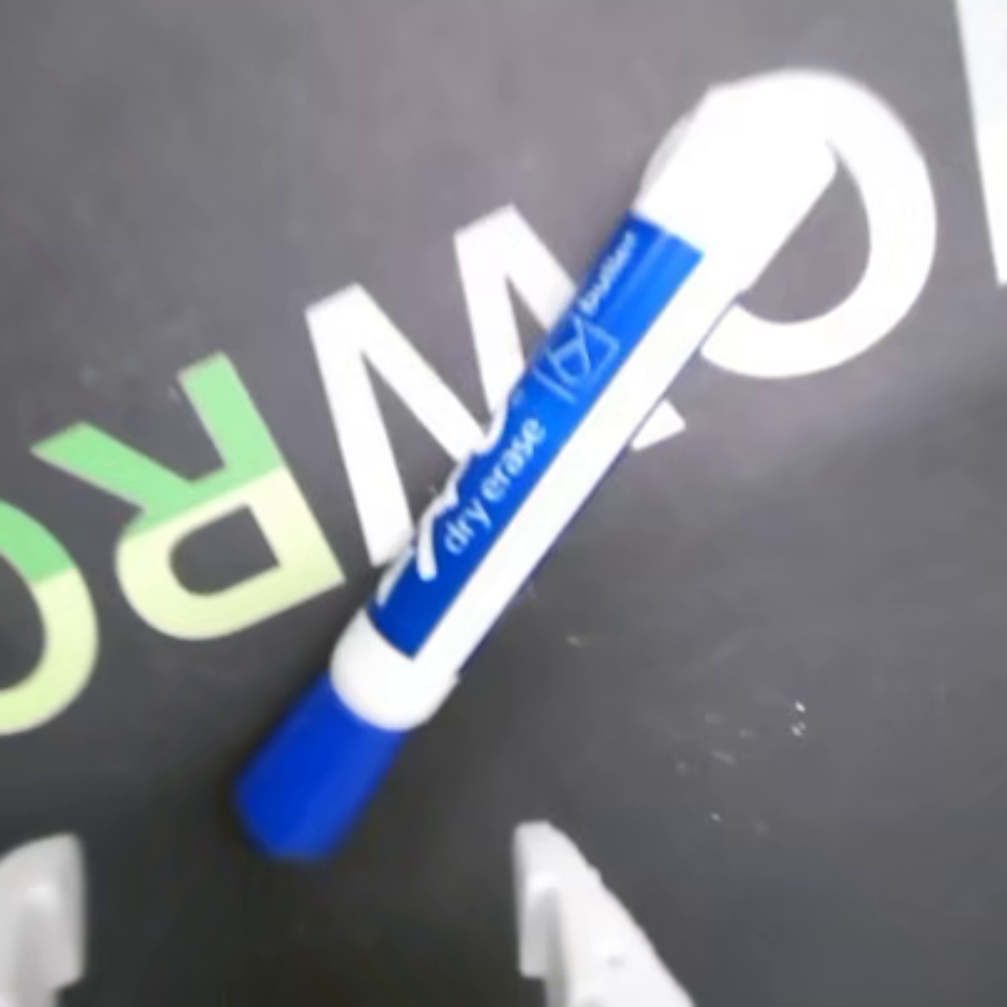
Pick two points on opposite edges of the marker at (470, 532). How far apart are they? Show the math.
Physical size ~ 11.5 cm
Endpoints: (248, 832), (782, 114)
Size in the image = sqrt((782 - 248)**2 + (832 - 114)**2) = 895 px
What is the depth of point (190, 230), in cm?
12.2
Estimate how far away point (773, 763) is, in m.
0.13
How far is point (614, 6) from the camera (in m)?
0.11
